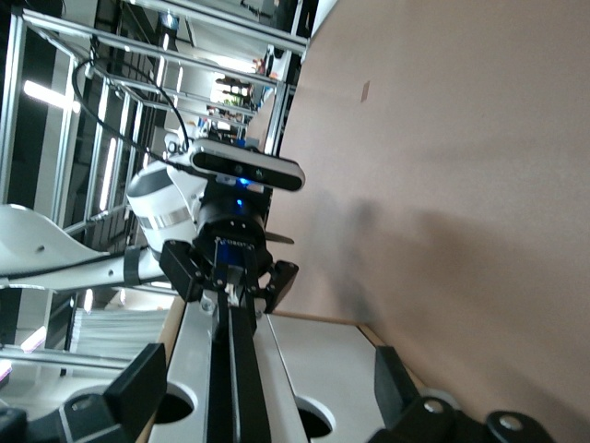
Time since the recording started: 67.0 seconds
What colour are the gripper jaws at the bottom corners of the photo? Black
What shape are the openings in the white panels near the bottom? Round
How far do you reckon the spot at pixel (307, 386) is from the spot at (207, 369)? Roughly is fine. 7 cm
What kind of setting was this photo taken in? It looks like an indoor robotics workspace with metal framing and bright strip lights.
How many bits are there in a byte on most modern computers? Eight bits
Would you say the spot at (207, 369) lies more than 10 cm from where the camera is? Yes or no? yes
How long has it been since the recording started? It has been 67.0 seconds since the recording started.
